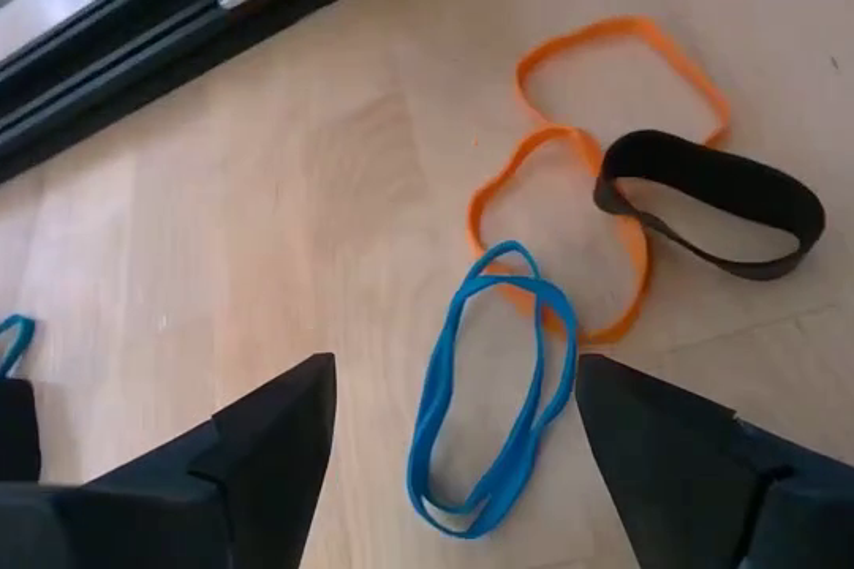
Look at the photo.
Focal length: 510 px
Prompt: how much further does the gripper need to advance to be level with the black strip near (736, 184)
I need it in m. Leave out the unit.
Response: 0.032

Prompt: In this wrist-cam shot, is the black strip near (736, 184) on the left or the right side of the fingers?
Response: right

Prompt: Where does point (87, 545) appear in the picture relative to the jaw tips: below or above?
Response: below

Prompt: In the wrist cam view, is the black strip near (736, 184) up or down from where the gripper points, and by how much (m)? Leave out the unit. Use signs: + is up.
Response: 0.037

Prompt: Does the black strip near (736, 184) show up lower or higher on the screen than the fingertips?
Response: higher

